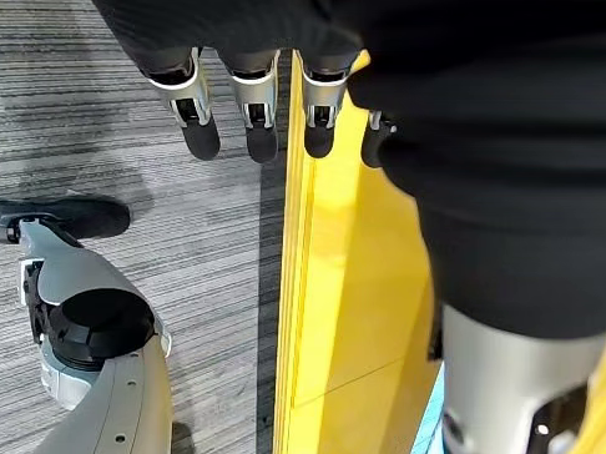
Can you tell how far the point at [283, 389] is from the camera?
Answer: approx. 0.648 m
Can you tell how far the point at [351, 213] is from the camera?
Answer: approx. 0.550 m
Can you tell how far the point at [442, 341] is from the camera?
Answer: approx. 0.078 m
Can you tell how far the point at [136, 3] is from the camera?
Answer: approx. 0.074 m
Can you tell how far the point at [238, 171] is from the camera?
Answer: approx. 0.645 m
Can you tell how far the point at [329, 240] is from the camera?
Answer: approx. 0.548 m
